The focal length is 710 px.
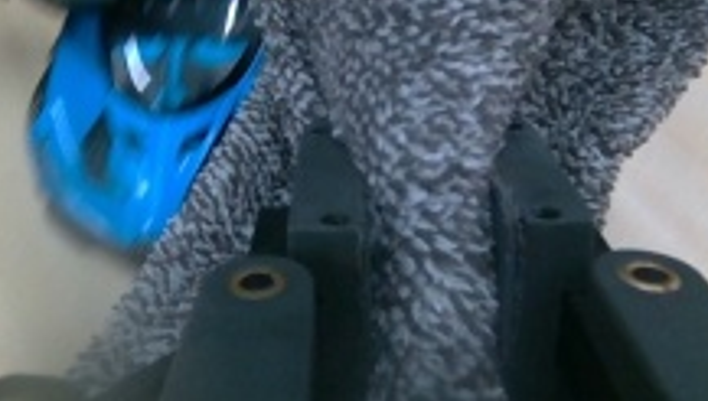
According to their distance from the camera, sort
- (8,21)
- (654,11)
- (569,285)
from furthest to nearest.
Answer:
(8,21)
(654,11)
(569,285)

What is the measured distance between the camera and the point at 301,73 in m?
0.092

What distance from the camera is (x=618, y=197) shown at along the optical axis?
177 mm

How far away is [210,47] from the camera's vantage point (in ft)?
0.568

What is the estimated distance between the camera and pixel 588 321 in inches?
2.58

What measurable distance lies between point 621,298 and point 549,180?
16 mm

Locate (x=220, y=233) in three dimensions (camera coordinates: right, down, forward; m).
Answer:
(-0.019, 0.004, 0.101)

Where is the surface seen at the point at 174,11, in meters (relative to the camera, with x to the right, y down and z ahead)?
(-0.045, -0.048, 0.174)

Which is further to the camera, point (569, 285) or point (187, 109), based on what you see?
point (187, 109)

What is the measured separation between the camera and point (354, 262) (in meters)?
0.067

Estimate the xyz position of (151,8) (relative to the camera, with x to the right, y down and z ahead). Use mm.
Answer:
(-51, -49, 175)

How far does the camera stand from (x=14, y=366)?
0.170m

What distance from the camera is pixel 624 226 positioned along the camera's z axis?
0.174m

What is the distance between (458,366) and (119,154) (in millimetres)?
122

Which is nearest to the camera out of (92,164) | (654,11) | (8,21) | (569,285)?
(569,285)

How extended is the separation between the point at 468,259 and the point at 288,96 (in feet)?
0.117

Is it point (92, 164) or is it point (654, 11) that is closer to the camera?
point (654, 11)

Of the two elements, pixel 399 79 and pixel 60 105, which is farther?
pixel 60 105

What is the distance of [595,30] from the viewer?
95 millimetres

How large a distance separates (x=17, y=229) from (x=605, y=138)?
0.148m

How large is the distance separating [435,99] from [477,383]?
2.9 cm

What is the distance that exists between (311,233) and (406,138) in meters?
0.014

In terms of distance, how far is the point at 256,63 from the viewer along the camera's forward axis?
172mm
